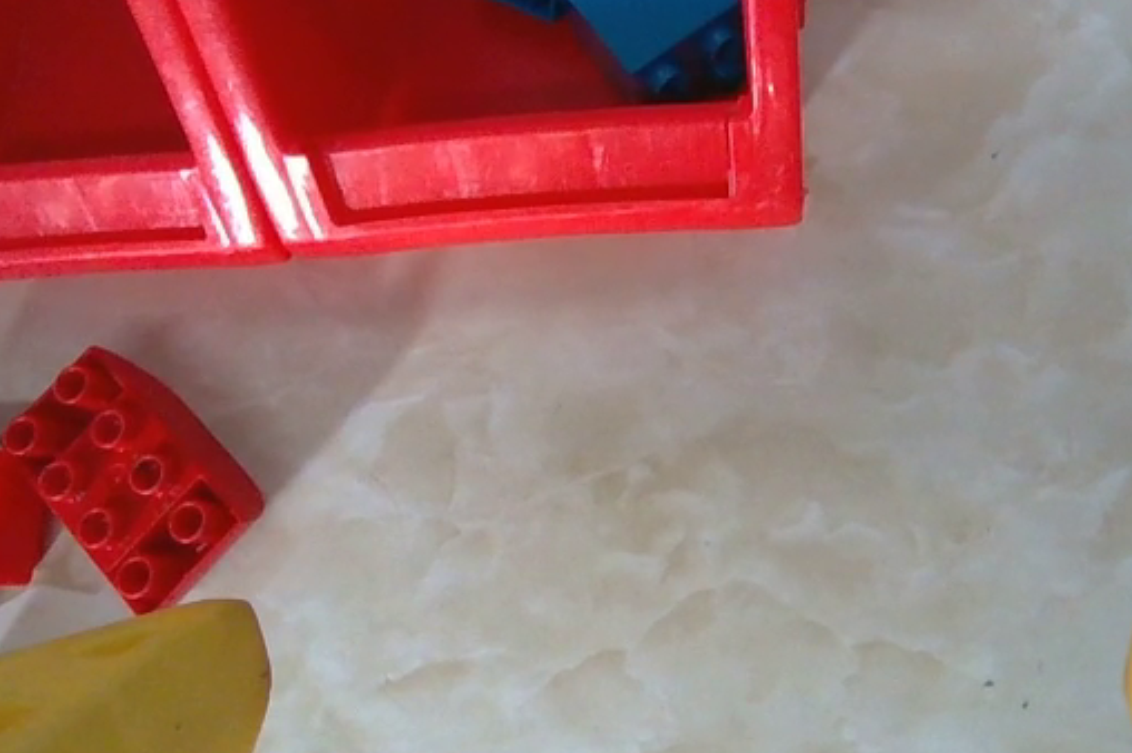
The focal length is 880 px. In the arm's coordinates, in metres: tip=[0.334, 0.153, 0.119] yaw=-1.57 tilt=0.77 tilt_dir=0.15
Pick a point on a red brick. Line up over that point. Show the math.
Red brick: at (125, 506)
Spot straight below the gripper: (767, 615)
Error right in the picture ≈ -0.146 m
Error up in the picture ≈ 0.024 m
Picture right, in the arm's axes = (cos(yaw), sin(yaw)) = (cos(-1.57), sin(-1.57)) = (0.001, -1.000)
Picture up, in the arm's axes = (-sin(yaw), cos(yaw)) = (1.000, 0.001)
Move = error right * picture right + error up * picture up = -0.146 * (0.001, -1.000) + 0.024 * (1.000, 0.001) = (0.024, 0.146) m
Goal = tip + move = (0.334, 0.153) + (0.024, 0.146) = (0.358, 0.299) m
Length of the move = sqrt(0.024^2 + 0.146^2) = 0.148 m
Lined up already (within 0.02 m)? 0.148 >= 0.02, so no
